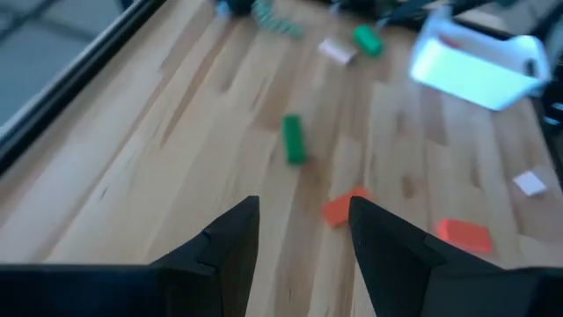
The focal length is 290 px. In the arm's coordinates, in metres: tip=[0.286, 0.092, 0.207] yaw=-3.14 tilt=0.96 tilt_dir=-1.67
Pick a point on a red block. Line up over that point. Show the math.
Red block: at (462, 233)
Going straight down, the gripper lands at: (263, 301)
Error right in the image ≈ 0.247 m
Error up in the image ≈ 0.081 m
Image right, in the arm's axes = (cos(yaw), sin(yaw)) = (cos(-3.14), sin(-3.14)) = (-1.000, -0.002)
Image up, in the arm's axes = (-sin(yaw), cos(yaw)) = (0.002, -1.000)
Move = error right * image right + error up * image up = 0.247 * (-1.000, -0.002) + 0.081 * (0.002, -1.000) = (-0.247, -0.081) m
New position = tip + move = (0.286, 0.092) + (-0.247, -0.081) = (0.039, 0.011) m
Distance to move = sqrt((-0.247)^2 + (-0.081)^2) = 0.260 m
Lined up already (within 0.02 m)? 0.260 >= 0.02, so no
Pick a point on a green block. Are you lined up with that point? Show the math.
Green block: at (292, 119)
Going straight down, the gripper lands at: (263, 301)
Error right in the image ≈ 0.030 m
Error up in the image ≈ 0.236 m
Image right, in the arm's axes = (cos(yaw), sin(yaw)) = (cos(-3.14), sin(-3.14)) = (-1.000, -0.002)
Image up, in the arm's axes = (-sin(yaw), cos(yaw)) = (0.002, -1.000)
Move = error right * image right + error up * image up = 0.030 * (-1.000, -0.002) + 0.236 * (0.002, -1.000) = (-0.030, -0.236) m
New position = tip + move = (0.286, 0.092) + (-0.030, -0.236) = (0.256, -0.144) m
Distance to move = sqrt((-0.030)^2 + (-0.236)^2) = 0.238 m
Lined up (within 0.02 m)? 0.238 >= 0.02, so no
